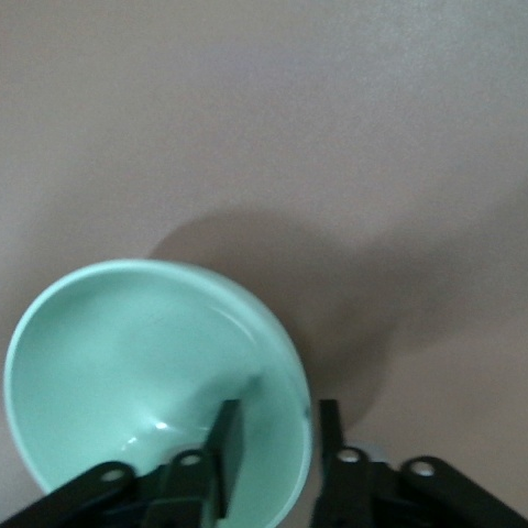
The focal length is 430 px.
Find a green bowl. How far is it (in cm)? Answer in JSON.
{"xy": [128, 354], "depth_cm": 19.2}
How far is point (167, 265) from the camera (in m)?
0.166
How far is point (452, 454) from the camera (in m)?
0.214
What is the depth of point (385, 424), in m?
0.218
